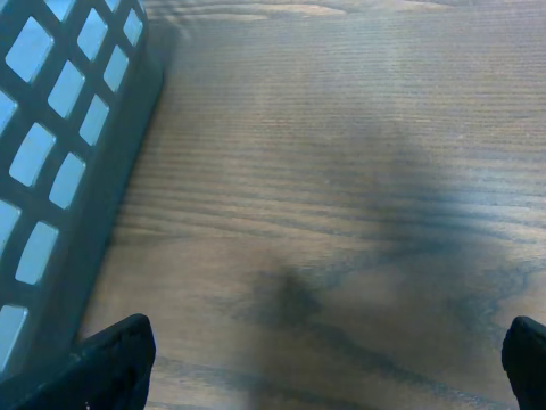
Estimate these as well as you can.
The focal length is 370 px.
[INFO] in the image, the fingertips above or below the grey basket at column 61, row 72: below
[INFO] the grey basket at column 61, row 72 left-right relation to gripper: left
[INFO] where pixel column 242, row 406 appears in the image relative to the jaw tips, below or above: below
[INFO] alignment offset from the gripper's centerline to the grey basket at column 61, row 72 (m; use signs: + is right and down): -0.117, -0.054
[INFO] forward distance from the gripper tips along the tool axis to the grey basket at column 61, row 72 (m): 0.101
